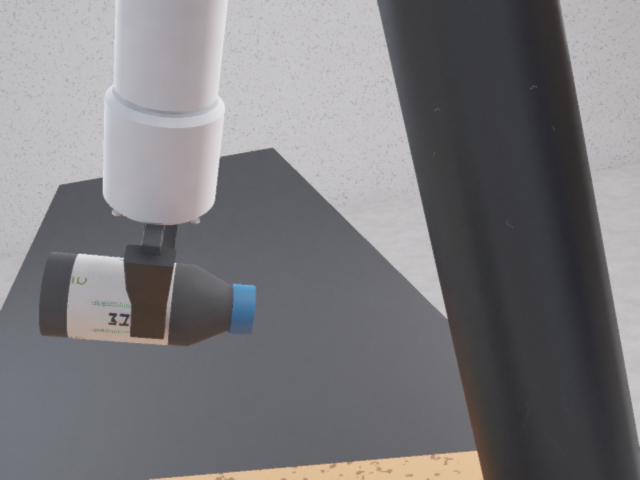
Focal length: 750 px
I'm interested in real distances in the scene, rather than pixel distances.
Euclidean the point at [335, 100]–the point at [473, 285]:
337 centimetres.
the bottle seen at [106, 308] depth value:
42 centimetres.
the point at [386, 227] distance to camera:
330 centimetres.
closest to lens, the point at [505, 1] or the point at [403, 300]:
The point at [505, 1].
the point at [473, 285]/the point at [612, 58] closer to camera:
The point at [473, 285].
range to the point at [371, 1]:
339 centimetres.
